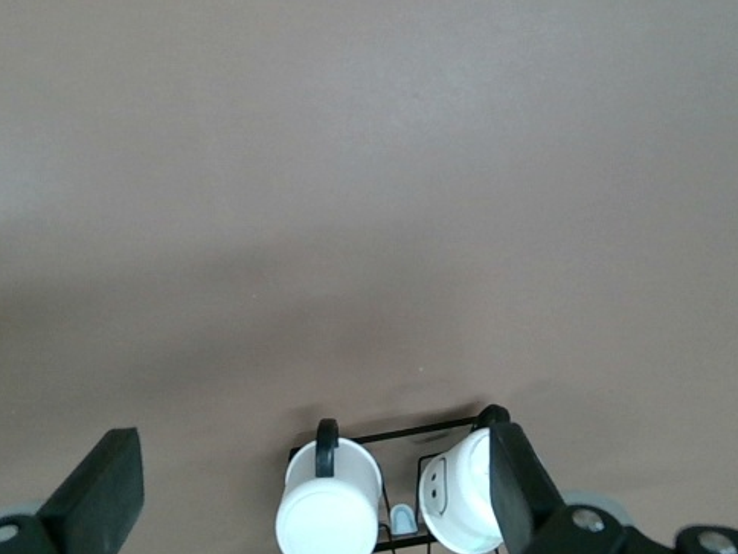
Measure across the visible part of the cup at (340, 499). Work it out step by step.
Physical size ≈ 8.2 cm
Opposite edges: (284, 495), (377, 503)
Size in pixels = sqrt((377 - 284)^2 + (503 - 495)^2) = 93 px
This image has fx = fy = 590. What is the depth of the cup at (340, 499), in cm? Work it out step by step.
Depth = focal length * physical size / size in pixels = 590 * 8.2 / 93 = 52.0 cm
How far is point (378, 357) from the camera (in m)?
0.633
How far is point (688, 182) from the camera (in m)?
0.605
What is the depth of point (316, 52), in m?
0.592
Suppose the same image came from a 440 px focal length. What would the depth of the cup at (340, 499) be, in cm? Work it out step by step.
Depth = focal length * physical size / size in pixels = 440 * 8.2 / 93 = 38.8 cm
